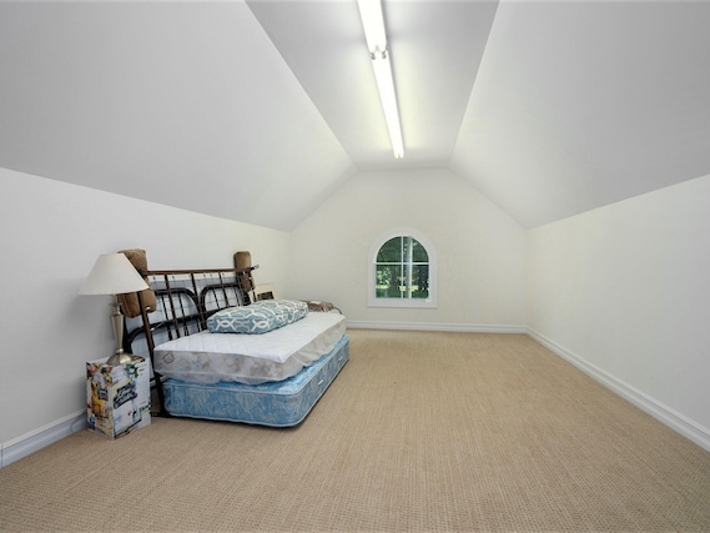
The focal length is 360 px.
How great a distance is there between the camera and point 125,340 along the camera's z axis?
2.76m

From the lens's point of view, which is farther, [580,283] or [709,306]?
[580,283]

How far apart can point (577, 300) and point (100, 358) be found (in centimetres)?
476

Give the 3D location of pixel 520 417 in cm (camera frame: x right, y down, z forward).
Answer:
(126, 116, 280)

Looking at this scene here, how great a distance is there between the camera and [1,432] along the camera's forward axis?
1.97m

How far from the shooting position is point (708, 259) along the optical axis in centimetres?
239

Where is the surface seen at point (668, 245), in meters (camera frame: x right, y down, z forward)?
(2.29, -0.15, 2.74)

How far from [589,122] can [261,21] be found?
2.46 metres

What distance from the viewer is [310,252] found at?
6.65 m

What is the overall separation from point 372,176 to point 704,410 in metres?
5.19

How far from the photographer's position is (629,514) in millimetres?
1714

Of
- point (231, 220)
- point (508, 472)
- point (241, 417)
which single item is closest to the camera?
point (508, 472)

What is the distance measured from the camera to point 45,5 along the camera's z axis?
153 cm

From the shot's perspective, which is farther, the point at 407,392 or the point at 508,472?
the point at 407,392

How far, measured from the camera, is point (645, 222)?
3.00m

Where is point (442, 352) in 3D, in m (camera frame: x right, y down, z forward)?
(1.15, 1.15, 4.80)

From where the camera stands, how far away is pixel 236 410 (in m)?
2.58

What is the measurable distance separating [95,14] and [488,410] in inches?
141

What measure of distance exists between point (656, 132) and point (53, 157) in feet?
12.6

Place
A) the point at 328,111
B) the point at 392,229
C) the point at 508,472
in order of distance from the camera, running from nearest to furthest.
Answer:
1. the point at 508,472
2. the point at 328,111
3. the point at 392,229

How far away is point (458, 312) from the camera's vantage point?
6247 millimetres

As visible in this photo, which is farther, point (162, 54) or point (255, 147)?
point (255, 147)

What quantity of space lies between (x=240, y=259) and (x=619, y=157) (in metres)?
4.03
